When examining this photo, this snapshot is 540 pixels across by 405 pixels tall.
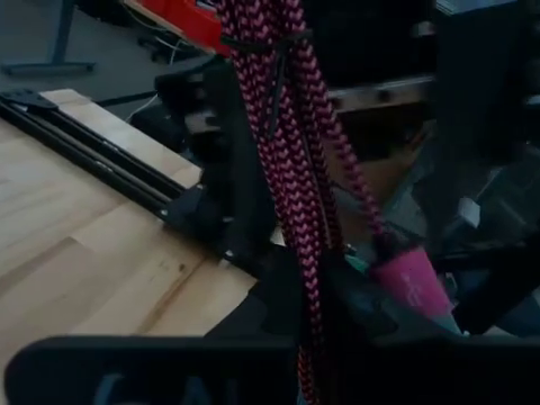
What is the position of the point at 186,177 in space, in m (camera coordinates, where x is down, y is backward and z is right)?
(-0.044, -0.646, -0.147)

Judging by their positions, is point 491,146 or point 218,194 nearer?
point 491,146

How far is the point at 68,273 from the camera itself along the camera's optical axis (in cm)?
39.5

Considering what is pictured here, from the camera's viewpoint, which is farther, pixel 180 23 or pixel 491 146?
pixel 180 23

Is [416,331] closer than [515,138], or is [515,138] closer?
[416,331]

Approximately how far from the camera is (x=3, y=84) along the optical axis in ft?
7.225

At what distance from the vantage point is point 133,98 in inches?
112.21

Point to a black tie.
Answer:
[277,88]

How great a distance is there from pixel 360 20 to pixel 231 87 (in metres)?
0.059

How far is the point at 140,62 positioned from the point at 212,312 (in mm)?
3637

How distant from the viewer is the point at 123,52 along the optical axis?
11.662ft

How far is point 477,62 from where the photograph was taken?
0.128 meters

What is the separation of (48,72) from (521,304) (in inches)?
119.11

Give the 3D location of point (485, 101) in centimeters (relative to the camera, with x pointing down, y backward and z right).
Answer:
(-3.8, -13.4, 8.0)

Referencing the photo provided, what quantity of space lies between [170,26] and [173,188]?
1.612 metres

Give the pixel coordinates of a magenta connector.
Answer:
(410,280)

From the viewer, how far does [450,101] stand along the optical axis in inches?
5.40

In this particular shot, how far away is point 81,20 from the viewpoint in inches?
146.58

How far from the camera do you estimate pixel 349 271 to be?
0.087m
